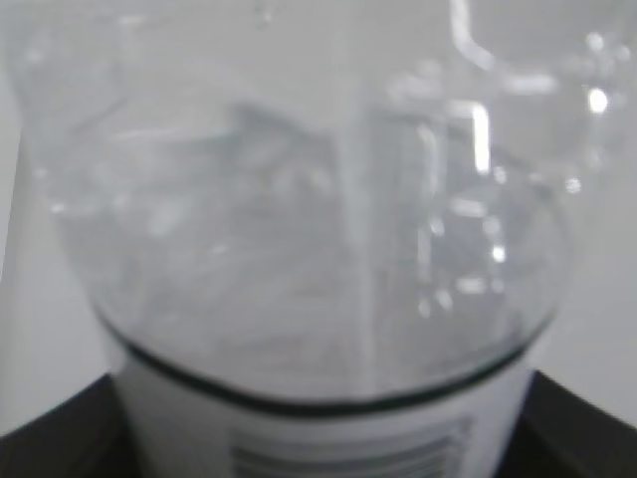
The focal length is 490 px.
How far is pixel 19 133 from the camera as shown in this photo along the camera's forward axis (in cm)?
46.1

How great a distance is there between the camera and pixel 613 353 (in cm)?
25.7

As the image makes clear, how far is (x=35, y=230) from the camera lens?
0.42m

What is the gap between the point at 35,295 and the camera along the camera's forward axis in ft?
1.30

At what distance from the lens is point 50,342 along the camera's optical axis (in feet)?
1.25

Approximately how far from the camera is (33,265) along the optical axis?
1.329ft

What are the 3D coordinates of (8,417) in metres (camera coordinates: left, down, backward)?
(0.234, 0.147, -0.368)

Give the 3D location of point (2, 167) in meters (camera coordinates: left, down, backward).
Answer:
(0.289, -0.048, -0.447)

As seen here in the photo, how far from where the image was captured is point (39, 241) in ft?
1.35

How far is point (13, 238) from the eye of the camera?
0.42 meters

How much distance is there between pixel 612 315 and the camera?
0.27 m
